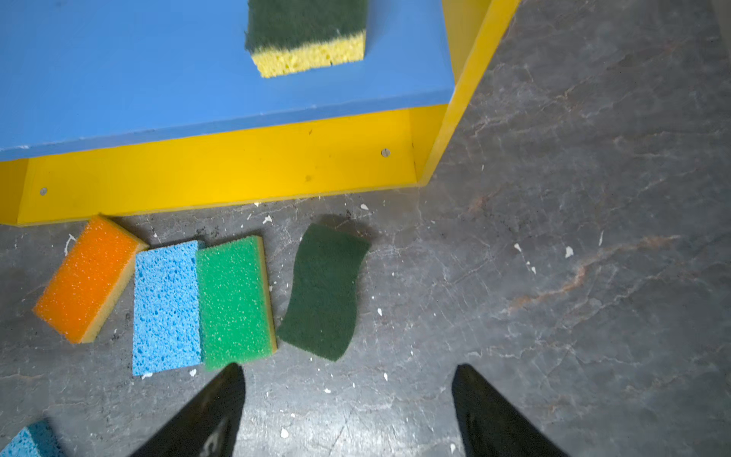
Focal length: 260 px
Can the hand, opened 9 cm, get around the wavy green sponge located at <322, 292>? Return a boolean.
True
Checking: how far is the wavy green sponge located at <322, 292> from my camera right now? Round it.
Close to 0.25 m.
